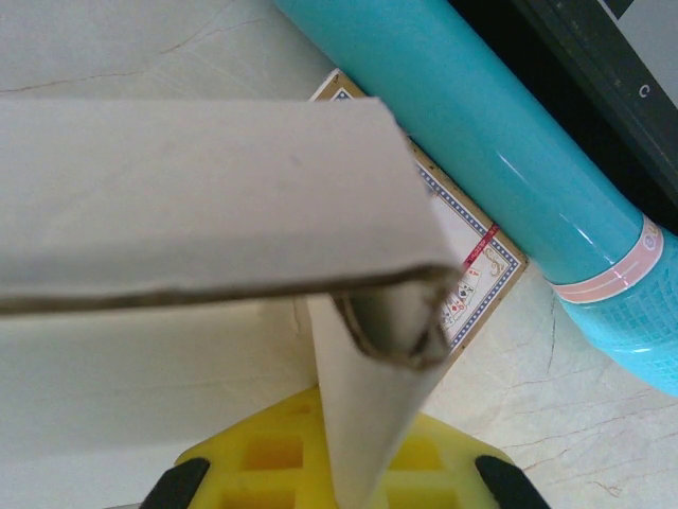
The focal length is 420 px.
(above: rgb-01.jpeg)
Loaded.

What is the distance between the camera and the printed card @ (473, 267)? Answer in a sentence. The depth is 0.134 meters.
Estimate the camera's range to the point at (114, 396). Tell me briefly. About 0.129 meters from the camera.
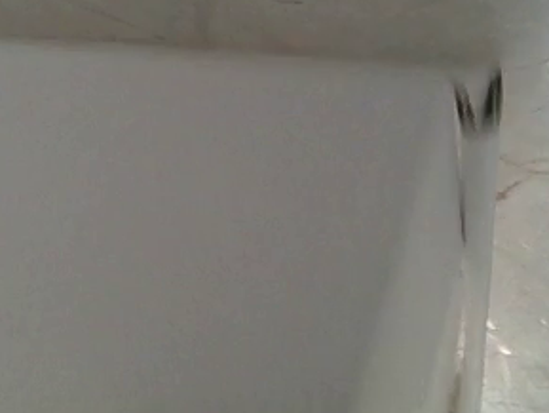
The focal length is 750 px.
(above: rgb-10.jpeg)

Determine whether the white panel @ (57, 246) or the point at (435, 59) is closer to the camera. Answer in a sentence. That's the white panel @ (57, 246).
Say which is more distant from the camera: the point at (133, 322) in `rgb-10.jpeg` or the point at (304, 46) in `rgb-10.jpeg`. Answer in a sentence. The point at (304, 46) in `rgb-10.jpeg` is further.
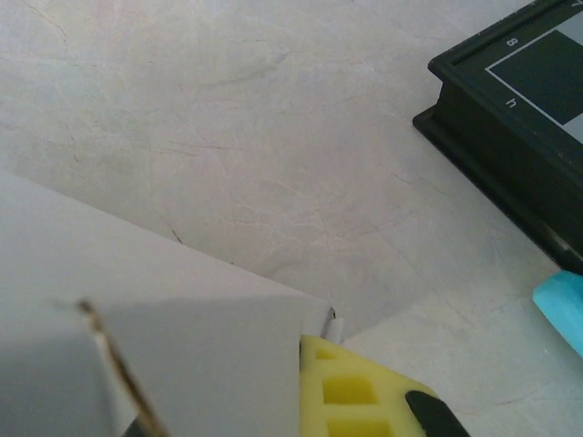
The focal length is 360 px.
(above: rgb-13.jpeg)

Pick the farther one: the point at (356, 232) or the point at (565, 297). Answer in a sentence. The point at (356, 232) lies farther out.
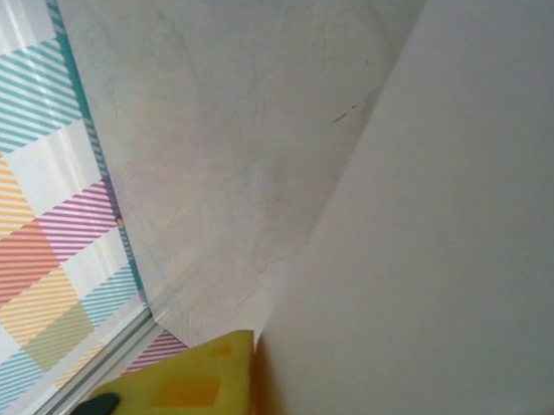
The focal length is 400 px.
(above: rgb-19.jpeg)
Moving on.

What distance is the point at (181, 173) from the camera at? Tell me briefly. About 0.346 meters.
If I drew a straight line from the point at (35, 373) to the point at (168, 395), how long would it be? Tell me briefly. 0.605 meters
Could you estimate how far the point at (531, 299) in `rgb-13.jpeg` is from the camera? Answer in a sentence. I'd estimate 0.155 meters.
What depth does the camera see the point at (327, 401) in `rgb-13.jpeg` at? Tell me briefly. Approximately 0.071 meters.
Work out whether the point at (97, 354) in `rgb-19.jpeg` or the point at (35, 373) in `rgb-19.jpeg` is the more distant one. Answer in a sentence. It would be the point at (97, 354) in `rgb-19.jpeg`.
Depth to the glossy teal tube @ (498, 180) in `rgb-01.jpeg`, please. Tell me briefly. Approximately 0.123 meters.
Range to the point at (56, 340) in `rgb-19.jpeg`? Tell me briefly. 0.548 meters or so.
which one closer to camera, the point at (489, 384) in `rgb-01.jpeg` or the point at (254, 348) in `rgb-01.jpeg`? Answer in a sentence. The point at (254, 348) in `rgb-01.jpeg` is in front.
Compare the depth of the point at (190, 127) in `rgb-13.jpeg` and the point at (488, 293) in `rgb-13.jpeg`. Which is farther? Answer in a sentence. The point at (190, 127) in `rgb-13.jpeg` is the farther one.
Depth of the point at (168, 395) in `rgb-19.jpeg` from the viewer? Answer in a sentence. It's about 0.071 meters away.
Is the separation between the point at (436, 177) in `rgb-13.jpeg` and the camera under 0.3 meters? Yes.
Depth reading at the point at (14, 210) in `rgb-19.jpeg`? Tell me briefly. About 0.400 meters.
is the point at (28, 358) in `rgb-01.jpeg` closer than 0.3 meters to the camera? Yes.
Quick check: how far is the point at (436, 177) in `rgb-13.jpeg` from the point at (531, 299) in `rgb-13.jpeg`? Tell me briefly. Somewhere around 0.071 meters.
